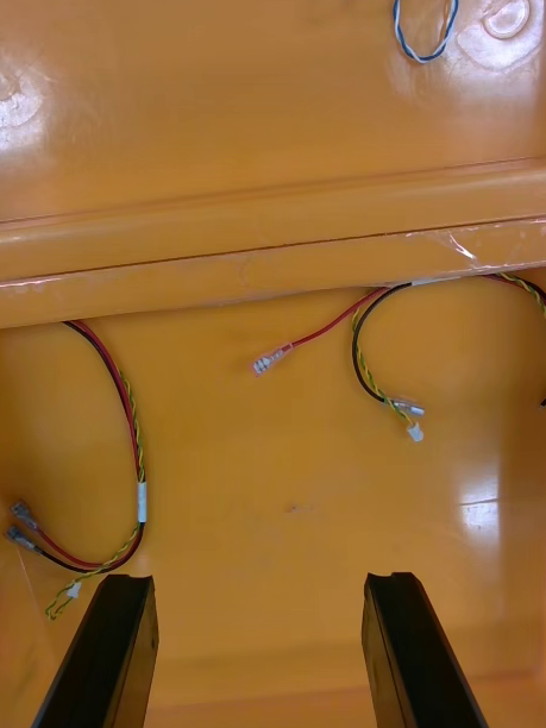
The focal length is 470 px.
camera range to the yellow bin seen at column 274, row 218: 14.7 centimetres
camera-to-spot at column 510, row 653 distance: 29.9 centimetres
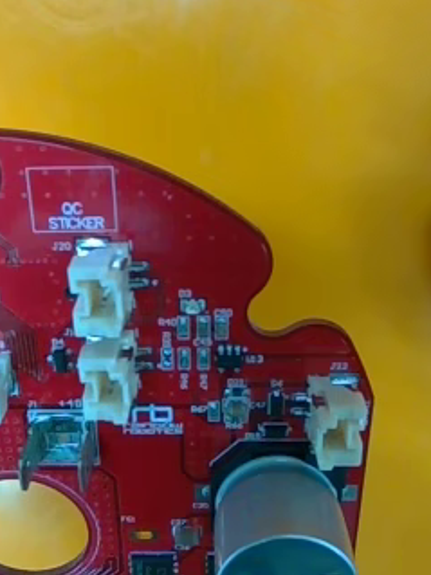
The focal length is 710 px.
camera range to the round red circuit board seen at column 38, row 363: 9.5 centimetres
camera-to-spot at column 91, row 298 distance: 8.7 centimetres
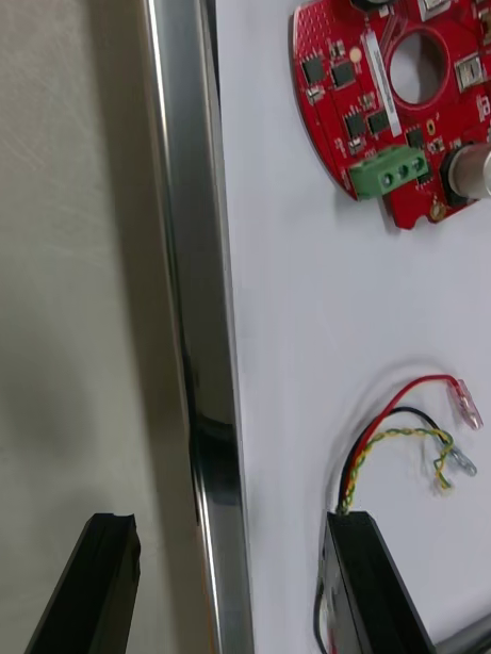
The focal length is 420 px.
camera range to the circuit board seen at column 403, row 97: 12.6 centimetres
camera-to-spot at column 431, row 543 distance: 20.0 centimetres
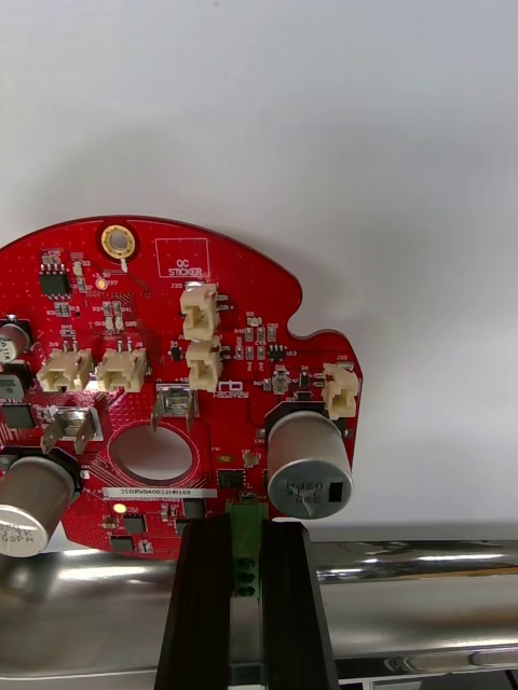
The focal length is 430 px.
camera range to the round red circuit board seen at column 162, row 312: 9.0 centimetres
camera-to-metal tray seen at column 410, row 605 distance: 13.5 centimetres
